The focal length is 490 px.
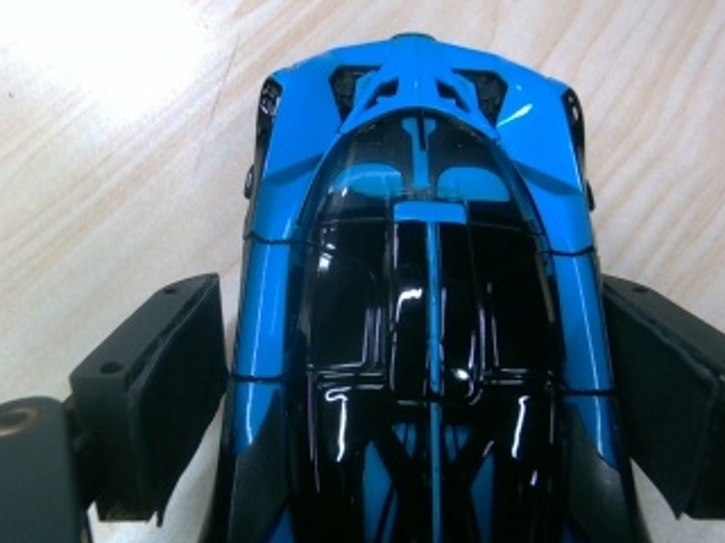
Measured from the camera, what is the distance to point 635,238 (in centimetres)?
11.7

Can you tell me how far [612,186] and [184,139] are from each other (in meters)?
0.110

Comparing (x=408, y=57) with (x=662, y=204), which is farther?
(x=662, y=204)

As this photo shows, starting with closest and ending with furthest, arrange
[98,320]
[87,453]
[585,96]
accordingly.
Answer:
[87,453] → [98,320] → [585,96]

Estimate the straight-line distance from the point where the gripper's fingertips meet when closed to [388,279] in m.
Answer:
0.042

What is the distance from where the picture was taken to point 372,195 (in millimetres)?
78

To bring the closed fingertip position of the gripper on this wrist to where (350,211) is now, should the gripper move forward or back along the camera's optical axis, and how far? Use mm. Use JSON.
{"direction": "back", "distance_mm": 36}

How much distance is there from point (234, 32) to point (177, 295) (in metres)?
0.094

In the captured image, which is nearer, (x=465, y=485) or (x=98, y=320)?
(x=465, y=485)

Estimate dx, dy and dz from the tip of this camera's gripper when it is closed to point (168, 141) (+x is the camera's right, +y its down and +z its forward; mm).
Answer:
(-58, -42, 14)

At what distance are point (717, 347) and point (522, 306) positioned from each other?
0.081 feet

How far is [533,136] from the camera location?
84mm

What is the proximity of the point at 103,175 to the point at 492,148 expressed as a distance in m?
0.098

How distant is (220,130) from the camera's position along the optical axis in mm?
129

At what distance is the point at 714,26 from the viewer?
140 mm

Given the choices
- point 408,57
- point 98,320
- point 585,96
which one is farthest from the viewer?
point 585,96

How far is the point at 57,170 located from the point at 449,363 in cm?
11.4

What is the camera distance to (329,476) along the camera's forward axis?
0.066 m

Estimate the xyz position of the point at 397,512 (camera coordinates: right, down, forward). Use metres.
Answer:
(0.005, 0.032, 0.065)

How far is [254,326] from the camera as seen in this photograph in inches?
2.87

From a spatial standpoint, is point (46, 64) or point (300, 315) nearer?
point (300, 315)

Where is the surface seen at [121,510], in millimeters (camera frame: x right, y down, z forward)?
(-32, 31, 63)

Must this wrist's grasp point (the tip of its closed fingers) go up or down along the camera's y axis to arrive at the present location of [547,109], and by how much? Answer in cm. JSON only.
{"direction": "up", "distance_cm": 3.6}

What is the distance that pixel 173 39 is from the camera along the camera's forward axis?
0.460ft

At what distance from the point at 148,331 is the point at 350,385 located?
3.0 centimetres

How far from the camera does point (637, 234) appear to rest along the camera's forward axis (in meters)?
0.118

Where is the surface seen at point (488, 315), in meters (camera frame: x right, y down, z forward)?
(0.018, 0.006, 0.072)
